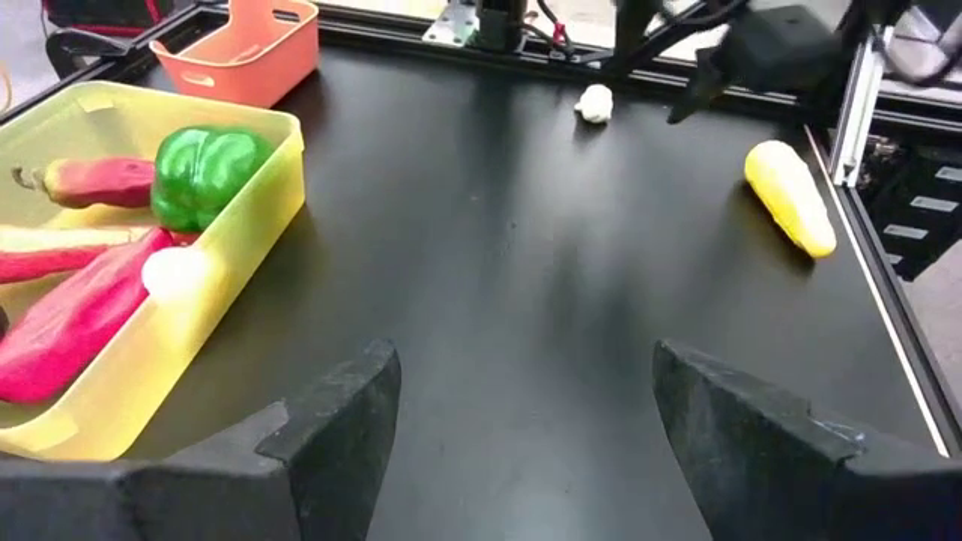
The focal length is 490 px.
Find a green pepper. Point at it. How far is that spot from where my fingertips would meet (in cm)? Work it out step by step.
Where the fingertips would meet: at (530, 360), depth ~ 11.0 cm
Green pepper: at (211, 163), depth ~ 30.9 cm
Forward = object depth - fingertip depth = 30.9 - 11.0 = 19.9 cm
Right of the fingertips ~ -18.5 cm
Down from the fingertips ~ -9.1 cm
Total distance = sqrt(forward**2 + right**2 + down**2) = sqrt(19.9**2 + (-18.5)**2 + (-9.1)**2) = 28.7 cm
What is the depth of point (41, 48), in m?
2.27
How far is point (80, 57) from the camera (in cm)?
50.3
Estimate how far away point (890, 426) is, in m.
0.30
